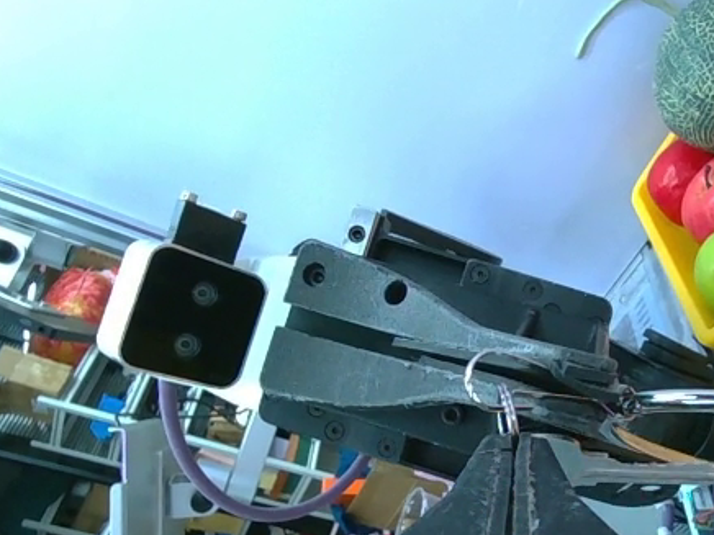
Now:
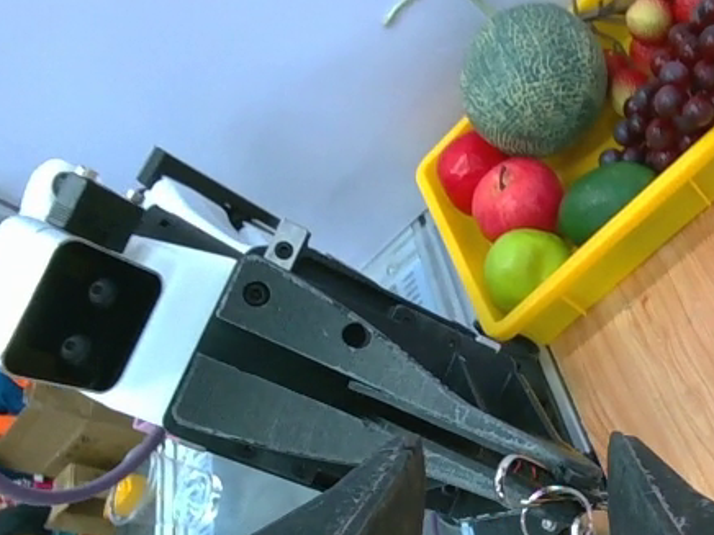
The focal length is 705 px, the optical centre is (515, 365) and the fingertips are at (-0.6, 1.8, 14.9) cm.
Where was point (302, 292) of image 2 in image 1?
[352, 264]
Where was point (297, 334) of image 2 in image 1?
[347, 303]
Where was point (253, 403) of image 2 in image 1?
[320, 365]
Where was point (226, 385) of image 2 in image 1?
[298, 352]
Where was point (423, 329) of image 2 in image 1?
[498, 284]
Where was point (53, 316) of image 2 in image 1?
[160, 317]
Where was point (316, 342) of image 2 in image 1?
[363, 307]
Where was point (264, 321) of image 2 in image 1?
[321, 297]
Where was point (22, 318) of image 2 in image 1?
[131, 320]
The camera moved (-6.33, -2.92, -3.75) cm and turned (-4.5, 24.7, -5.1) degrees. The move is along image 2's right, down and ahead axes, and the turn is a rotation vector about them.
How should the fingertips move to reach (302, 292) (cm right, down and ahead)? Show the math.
Same point in image 1: (352, 264)
Lens distortion: small
Corrected for the turn = (352, 264) rotated by (4.5, -24.7, 5.1) degrees = (-21, 142)
Disparity in x = -21 − 302 = -323 px
Pixels from centre = -21 − 515 = -536 px
Depth = (focal length × move right − pixels from centre × move ahead) / disparity = (705 × (-6.33) − (-536) × (-3.75)) / (-323) = (-4462.65 − 2010) / (-323) = -6472.65 / (-323) = 20.0 cm
Right of the camera = (x − centre x) × depth / focal length = (302 − 515) × 20.0 / 705 = -6.0 cm
Down from the camera = (y − centre y) × depth / focal length = (292 − 365) × 20.0 / 705 = -2.1 cm
From the fingertips = (right, down, depth) − fingertips = (-6.0, -2.1, 20.0) − (-0.6, 1.8, 14.9) = (-5.4, -3.9, 5.1) cm
Would the fingertips close on that exact spot? no
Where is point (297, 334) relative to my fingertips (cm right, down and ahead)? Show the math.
Same point in image 1: (347, 303)
Lens distortion: small
Corrected for the turn = (347, 303) rotated by (4.5, -24.7, 5.1) degrees = (-31, 190)
Disparity in x = -31 − 297 = -328 px
Pixels from centre = -31 − 515 = -546 px
Depth = (focal length × move right − pixels from centre × move ahead) / disparity = (705 × (-6.33) − (-546) × (-3.75)) / (-328) = (-4462.65 − 2047.5) / (-328) = -6510.15 / (-328) = 19.8 cm
Right of the camera = (x − centre x) × depth / focal length = (297 − 515) × 19.8 / 705 = -6.1 cm
Down from the camera = (y − centre y) × depth / focal length = (334 − 365) × 19.8 / 705 = -0.9 cm
From the fingertips = (right, down, depth) − fingertips = (-6.1, -0.9, 19.8) − (-0.6, 1.8, 14.9) = (-5.5, -2.7, 4.9) cm
Would the fingertips close on that exact spot? no
